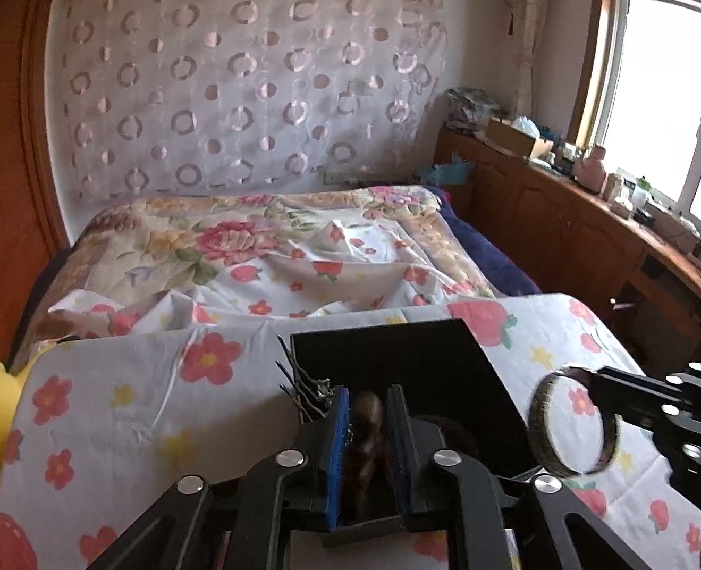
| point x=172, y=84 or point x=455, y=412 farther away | point x=172, y=84 |
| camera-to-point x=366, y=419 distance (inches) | 4.6 |
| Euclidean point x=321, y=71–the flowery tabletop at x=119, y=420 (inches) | 73.2 |
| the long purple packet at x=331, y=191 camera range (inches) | Not in the image |
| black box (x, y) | x=412, y=367 |
